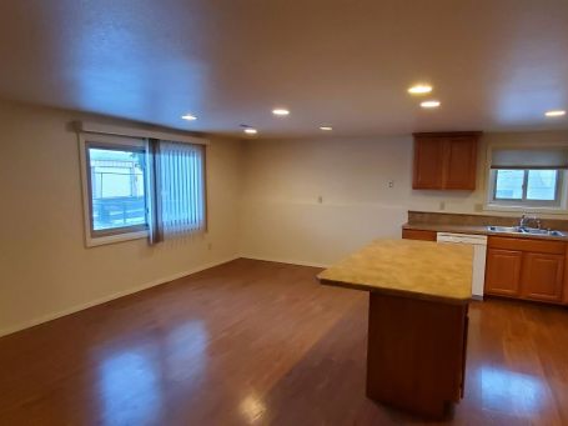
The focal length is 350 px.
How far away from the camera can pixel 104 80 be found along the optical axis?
246 centimetres

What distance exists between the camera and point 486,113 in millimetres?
2993

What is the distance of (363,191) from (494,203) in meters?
1.80

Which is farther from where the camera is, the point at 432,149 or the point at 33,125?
the point at 432,149

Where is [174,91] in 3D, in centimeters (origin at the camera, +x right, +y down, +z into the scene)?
(-78, -89, 268)

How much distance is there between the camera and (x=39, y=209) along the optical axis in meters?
3.65

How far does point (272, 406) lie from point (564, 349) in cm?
256

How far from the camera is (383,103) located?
2766mm

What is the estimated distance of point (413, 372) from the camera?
2.12 metres

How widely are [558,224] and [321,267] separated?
3300 mm

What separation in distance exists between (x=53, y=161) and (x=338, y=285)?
10.5ft

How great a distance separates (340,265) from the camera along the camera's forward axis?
7.62 ft

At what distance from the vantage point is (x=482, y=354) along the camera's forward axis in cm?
280

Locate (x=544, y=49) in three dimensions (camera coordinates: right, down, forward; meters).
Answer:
(1.20, -0.75, 1.49)

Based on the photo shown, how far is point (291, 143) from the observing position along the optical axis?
5.72 m

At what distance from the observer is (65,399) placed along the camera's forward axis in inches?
96.7

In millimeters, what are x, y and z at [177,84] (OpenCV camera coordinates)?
(-694, -865, 2459)

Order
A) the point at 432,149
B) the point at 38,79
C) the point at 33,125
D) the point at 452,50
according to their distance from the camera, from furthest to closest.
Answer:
the point at 432,149
the point at 33,125
the point at 38,79
the point at 452,50

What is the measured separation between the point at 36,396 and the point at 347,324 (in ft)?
8.03

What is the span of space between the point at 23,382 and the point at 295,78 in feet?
9.16

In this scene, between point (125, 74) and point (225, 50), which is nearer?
point (225, 50)

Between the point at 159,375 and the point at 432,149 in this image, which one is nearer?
the point at 159,375

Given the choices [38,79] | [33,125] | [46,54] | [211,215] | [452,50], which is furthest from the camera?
[211,215]
